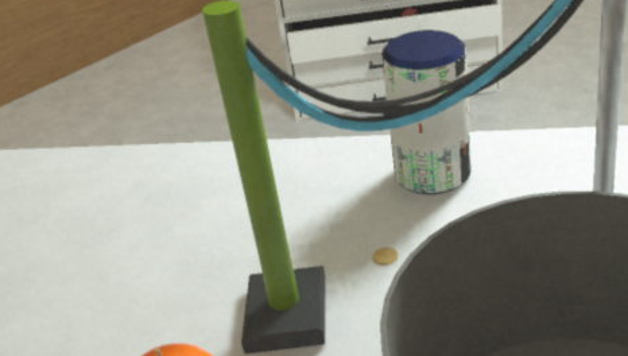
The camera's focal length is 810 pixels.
[request] Checking: how far is the can at pixel x=441, y=136 from pixel x=231, y=30 (inches)?
[reply] 9.4 inches
[request] Checking: how far is pixel x=274, y=205 from pixel x=399, y=208 (inches)?
[reply] 6.8 inches
[request] Checking: how far is pixel x=116, y=182 from pixel x=224, y=220 (inches)?
[reply] 5.1 inches
[request] Checking: how far is pixel x=286, y=308 from pixel x=398, y=221 (inches)?
[reply] 5.2 inches
[request] Depth of the can at pixel x=441, y=136 from the viewer (inches)?
[reply] 24.7 inches
[request] Give me the depth of pixel x=398, y=221. Answer in inches.
[reply] 25.1 inches
[request] Say the depth of pixel x=224, y=220. Answer in inches.
[reply] 26.6 inches
[request] Tell me the distance from the viewpoint to pixel x=231, y=30. Answer in inches.
[reply] 17.4 inches
